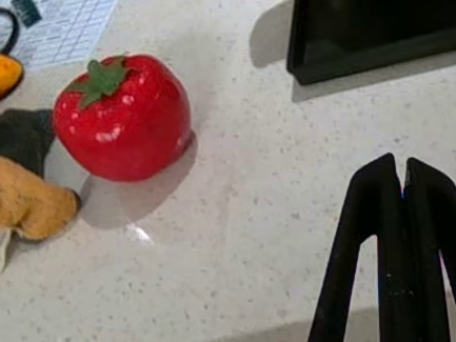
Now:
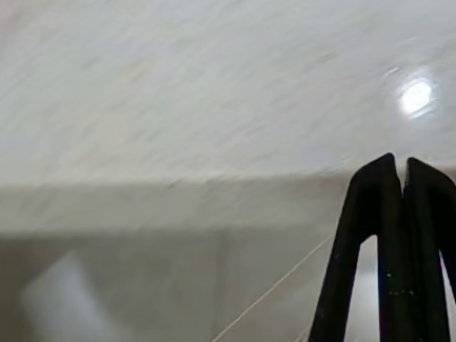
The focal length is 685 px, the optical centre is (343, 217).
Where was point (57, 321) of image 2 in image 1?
out of view
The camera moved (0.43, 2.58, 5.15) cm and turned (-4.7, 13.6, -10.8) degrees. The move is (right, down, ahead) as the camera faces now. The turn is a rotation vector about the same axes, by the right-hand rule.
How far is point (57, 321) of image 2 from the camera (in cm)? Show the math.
Match in image 1: out of view, so can't triangulate
Depth ≈ 125.4 cm
